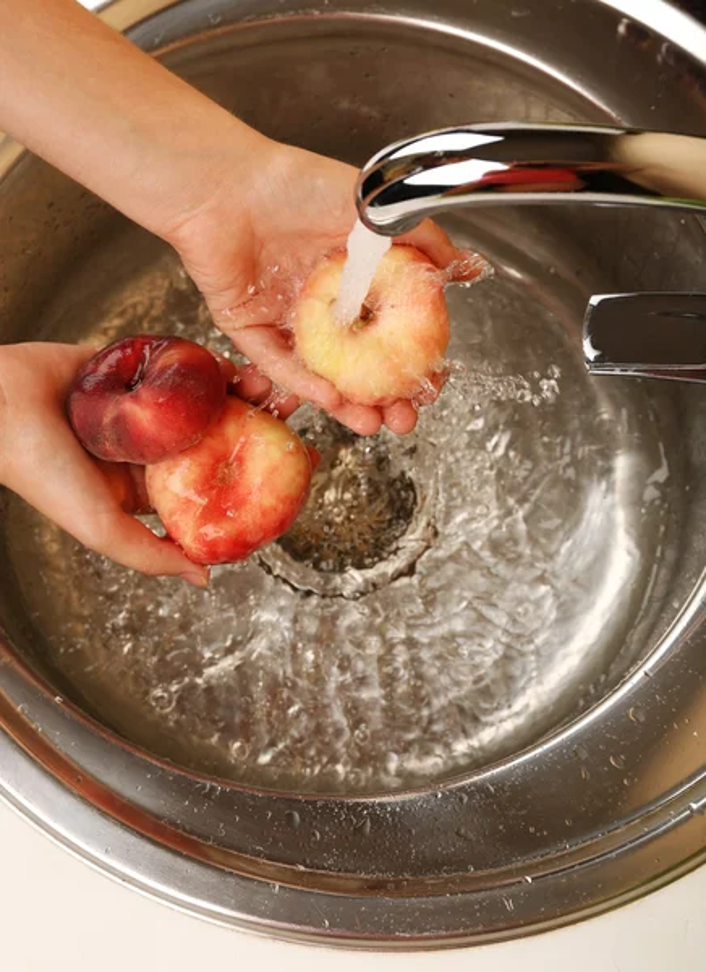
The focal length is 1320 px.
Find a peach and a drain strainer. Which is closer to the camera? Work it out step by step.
Peach: pixel (232, 486), depth ~ 57.7 cm
Drain strainer: pixel (357, 515), depth ~ 66.6 cm
Comparison: 57.7 < 66.6
Answer: peach
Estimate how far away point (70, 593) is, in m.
0.64
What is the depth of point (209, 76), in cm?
64.1
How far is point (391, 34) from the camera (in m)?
0.63
